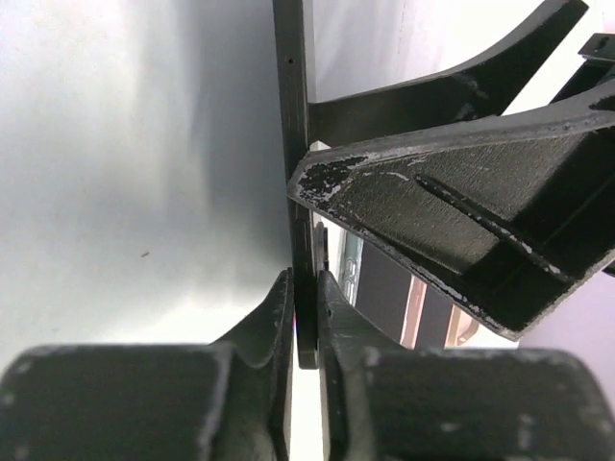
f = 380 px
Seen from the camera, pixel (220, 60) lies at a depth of 13.8 cm.
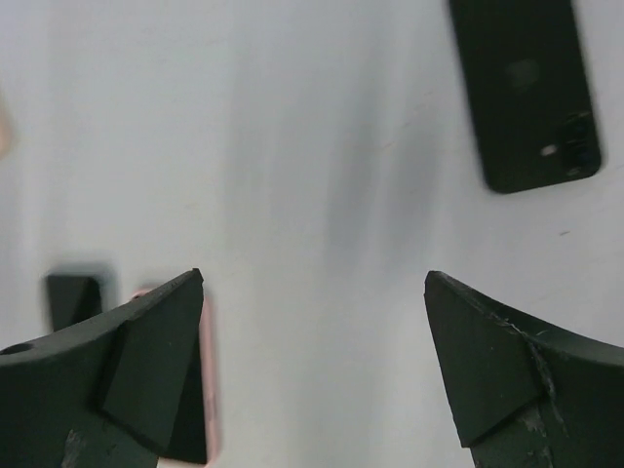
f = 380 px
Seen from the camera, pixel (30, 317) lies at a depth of 36.3 cm.
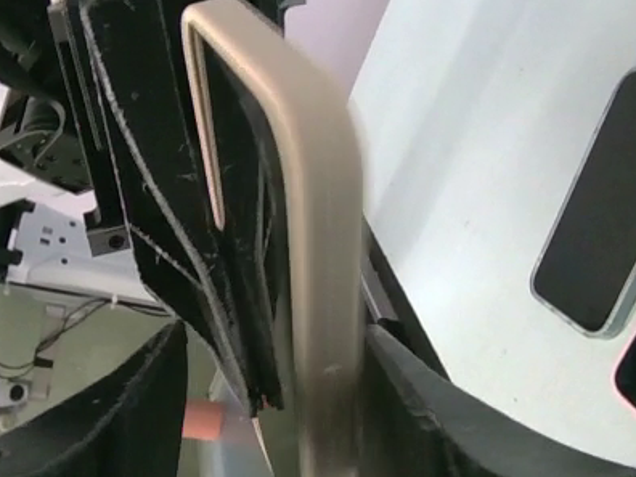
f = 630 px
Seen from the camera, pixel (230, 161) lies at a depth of 15.6 cm.
